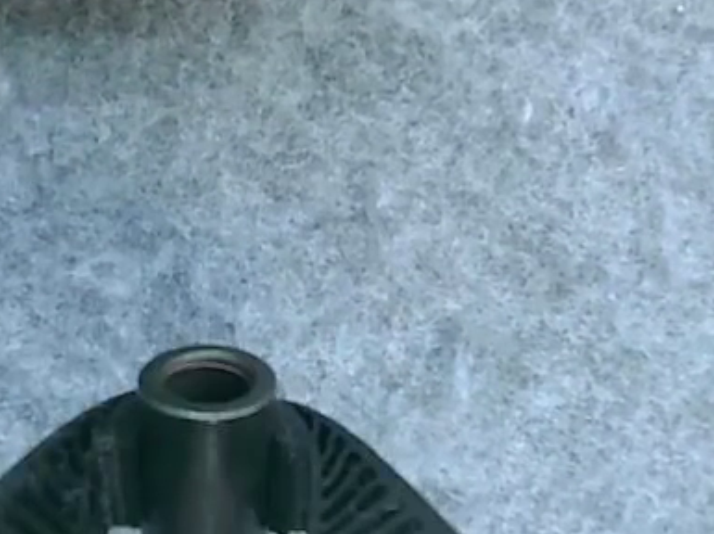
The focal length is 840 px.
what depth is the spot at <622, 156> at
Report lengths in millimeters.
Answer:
162 mm
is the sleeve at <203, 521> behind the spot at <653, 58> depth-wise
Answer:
Nope
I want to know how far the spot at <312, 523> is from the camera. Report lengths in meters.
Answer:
0.100 m
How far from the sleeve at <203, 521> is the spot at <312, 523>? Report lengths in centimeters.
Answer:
2.1 cm
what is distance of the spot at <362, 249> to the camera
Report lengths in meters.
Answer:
0.156 m
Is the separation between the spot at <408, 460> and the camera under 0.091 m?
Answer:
Nope
